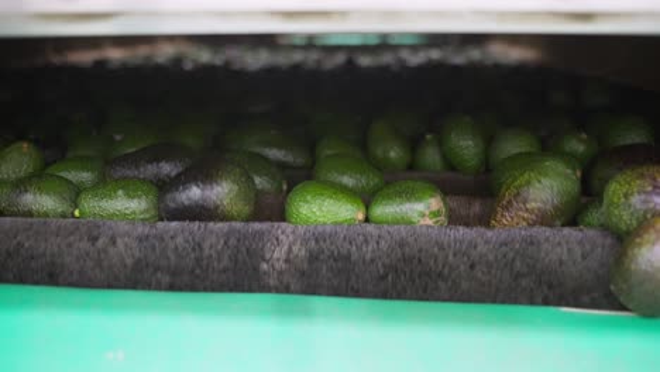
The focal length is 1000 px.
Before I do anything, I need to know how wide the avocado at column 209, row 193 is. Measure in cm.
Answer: Approx. 6.3 cm.
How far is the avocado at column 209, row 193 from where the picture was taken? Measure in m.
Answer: Approx. 0.987 m.
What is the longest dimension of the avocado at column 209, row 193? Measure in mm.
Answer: Approx. 95 mm.
